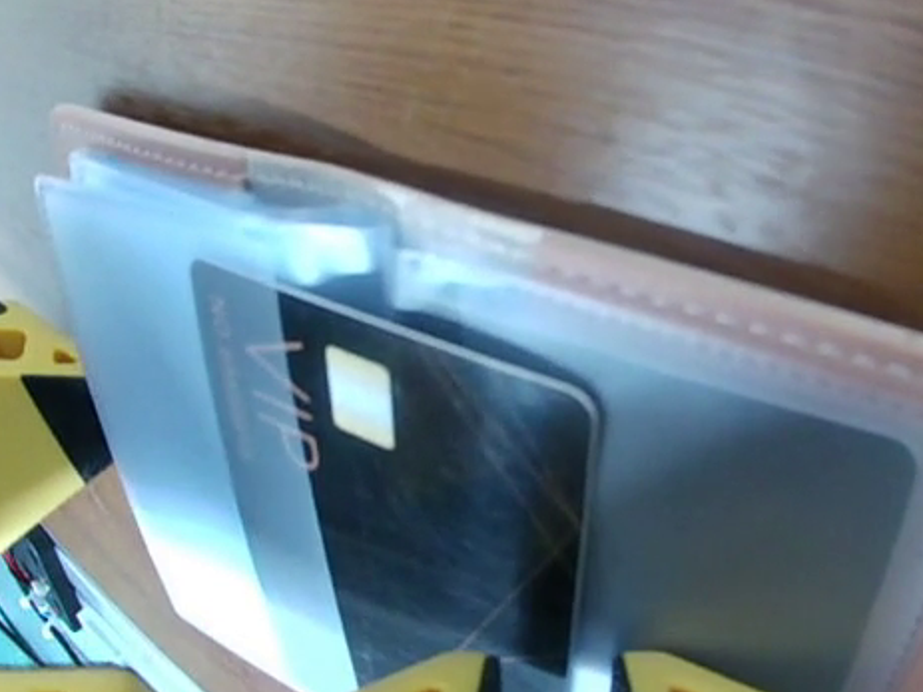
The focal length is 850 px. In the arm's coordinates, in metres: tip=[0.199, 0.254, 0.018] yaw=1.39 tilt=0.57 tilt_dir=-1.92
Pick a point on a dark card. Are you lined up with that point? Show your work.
Dark card: pixel (437, 479)
Going straight down, the gripper lands at: (598, 664)
Gap right in the picture: about -0.019 m
Gap up in the picture: about 0.022 m
Picture right, in the arm's axes = (cos(yaw), sin(yaw)) = (cos(1.39), sin(1.39)) = (0.180, 0.984)
Picture up, in the arm's axes = (-sin(yaw), cos(yaw)) = (-0.984, 0.180)
Move = gap right * picture right + gap up * picture up = -0.019 * (0.180, 0.984) + 0.022 * (-0.984, 0.180) = (-0.025, -0.015) m
New position = tip + move = (0.199, 0.254) + (-0.025, -0.015) = (0.174, 0.239) m
Length of the move = sqrt((-0.025)^2 + (-0.015)^2) = 0.029 m
Lined up (within 0.02 m)? 0.029 >= 0.02, so no
